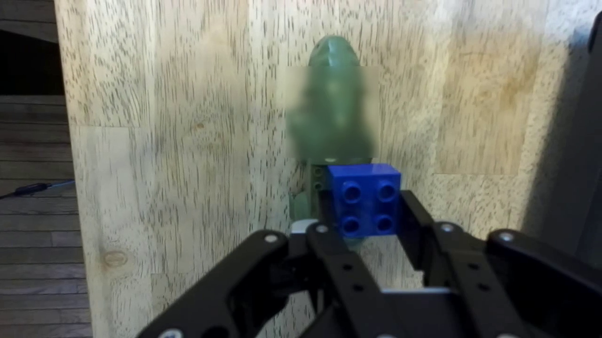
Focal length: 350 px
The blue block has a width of 0.031 metres.
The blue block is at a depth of 0.159 metres.
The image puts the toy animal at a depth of 0.169 metres.
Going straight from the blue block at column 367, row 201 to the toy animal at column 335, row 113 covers 0.046 metres.
